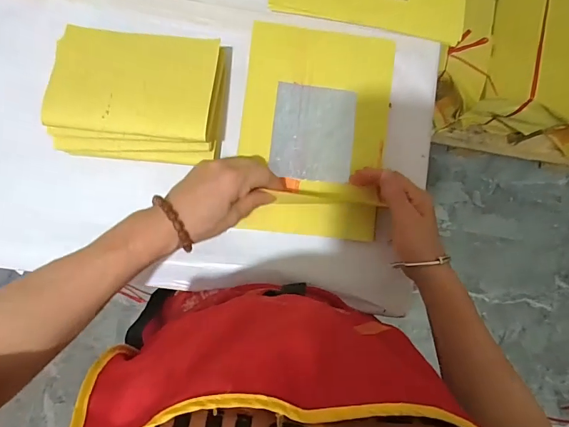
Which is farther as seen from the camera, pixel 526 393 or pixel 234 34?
pixel 234 34

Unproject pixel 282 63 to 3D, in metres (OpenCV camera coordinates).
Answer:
(-0.002, -0.164, 0.436)

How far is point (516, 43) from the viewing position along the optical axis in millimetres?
933

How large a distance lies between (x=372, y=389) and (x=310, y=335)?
0.049 metres

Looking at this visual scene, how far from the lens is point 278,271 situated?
44.0cm

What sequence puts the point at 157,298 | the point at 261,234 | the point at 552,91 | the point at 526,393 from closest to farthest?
the point at 526,393
the point at 261,234
the point at 157,298
the point at 552,91

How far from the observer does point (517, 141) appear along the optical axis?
4.157 feet

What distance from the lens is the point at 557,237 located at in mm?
1418

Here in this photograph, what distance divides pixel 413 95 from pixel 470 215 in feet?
3.551

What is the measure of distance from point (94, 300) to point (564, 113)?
4.139 ft

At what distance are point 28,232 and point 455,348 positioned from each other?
1.626ft

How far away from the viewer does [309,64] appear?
1.447ft

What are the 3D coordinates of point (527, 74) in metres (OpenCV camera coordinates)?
(0.575, -0.328, 0.938)

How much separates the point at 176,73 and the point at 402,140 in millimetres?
262

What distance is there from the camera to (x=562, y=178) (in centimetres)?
137.6

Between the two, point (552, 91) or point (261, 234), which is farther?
point (552, 91)

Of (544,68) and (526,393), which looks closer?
(526,393)

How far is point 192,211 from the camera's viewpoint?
1.111 ft

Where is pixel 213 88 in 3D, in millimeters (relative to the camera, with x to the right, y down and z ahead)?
(-71, -124, 394)

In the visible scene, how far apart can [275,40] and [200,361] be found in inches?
13.65

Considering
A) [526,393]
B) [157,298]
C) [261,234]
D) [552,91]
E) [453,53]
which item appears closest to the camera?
[526,393]

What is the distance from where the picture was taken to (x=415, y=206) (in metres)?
0.383

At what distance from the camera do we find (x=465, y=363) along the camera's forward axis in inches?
14.10
